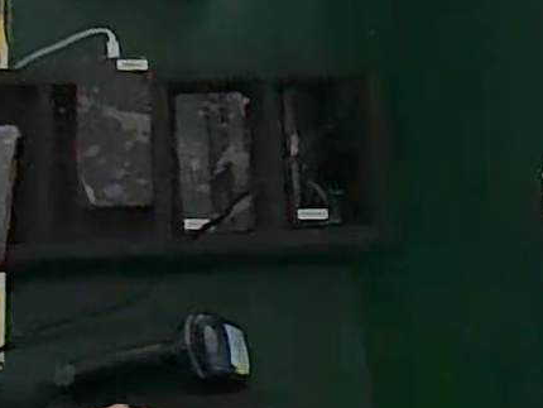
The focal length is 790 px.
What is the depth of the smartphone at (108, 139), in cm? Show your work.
Edge pixels: (113, 69), (115, 209)
Real size across the line of sight: about 14.9 cm
Size in the image = sqrt((115 - 113)^2 + (209 - 69)^2) = 140 px
Depth = focal length * real size / size in the image = 790 * 14.9 / 140 = 84.1 cm
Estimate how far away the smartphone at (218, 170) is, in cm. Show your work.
Edge pixels: (211, 90), (214, 231)
Real size across the line of sight: about 15.0 cm
Size in the image = sqrt((214 - 211)^2 + (231 - 90)^2) = 141 px
Depth = focal length * real size / size in the image = 790 * 15.0 / 141 = 84.0 cm
